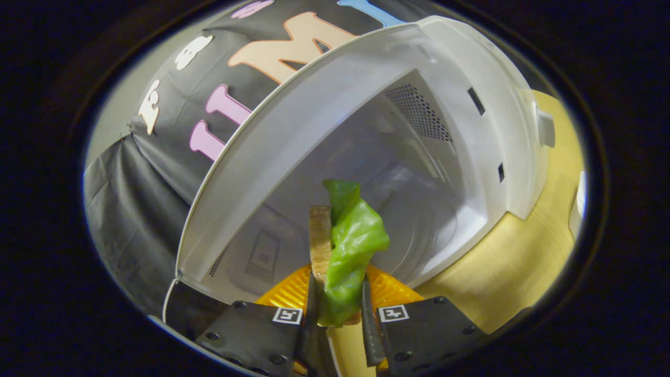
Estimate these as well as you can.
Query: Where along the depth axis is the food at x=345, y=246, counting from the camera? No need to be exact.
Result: Maybe 10 cm.
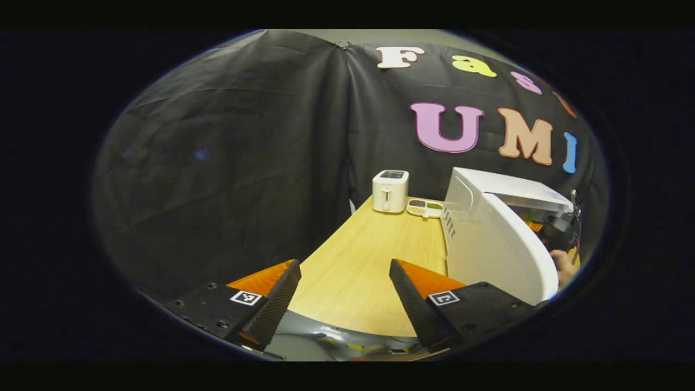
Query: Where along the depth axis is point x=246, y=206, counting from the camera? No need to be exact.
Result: Maybe 44 cm.
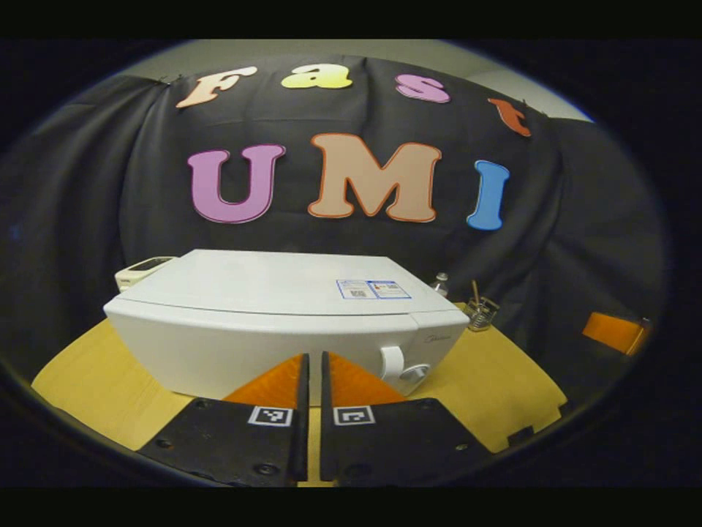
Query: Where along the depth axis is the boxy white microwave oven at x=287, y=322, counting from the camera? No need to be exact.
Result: Maybe 19 cm.
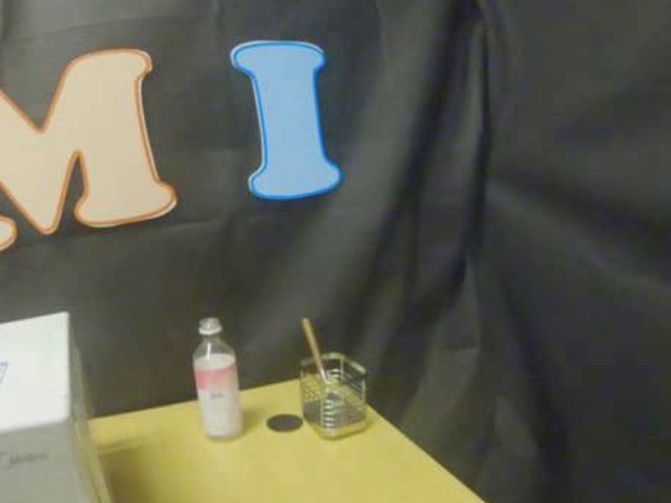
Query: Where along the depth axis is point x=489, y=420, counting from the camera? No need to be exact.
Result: Maybe 96 cm.
